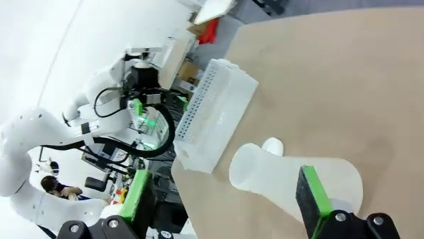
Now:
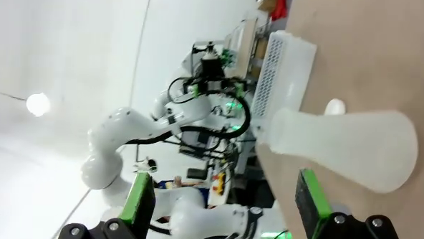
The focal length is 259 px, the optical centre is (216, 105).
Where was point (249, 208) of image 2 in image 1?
[159, 231]
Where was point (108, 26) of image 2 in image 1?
[38, 13]
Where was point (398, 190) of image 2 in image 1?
hidden
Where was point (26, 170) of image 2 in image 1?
out of view
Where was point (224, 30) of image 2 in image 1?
[149, 43]
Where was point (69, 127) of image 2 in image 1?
out of view
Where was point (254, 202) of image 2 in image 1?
[155, 221]
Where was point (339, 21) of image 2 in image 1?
[287, 63]
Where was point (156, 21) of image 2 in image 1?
[86, 18]
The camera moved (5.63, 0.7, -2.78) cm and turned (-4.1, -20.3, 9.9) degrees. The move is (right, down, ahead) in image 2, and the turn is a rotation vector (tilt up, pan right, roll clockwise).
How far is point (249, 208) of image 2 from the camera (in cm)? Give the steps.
Same point in image 1: (159, 231)
Lens distortion: too large to triangulate
Depth by eye ≈ 83.3 cm
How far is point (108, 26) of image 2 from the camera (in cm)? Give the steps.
Same point in image 1: (38, 13)
Lens distortion: too large to triangulate
Depth by eye ≈ 398.3 cm
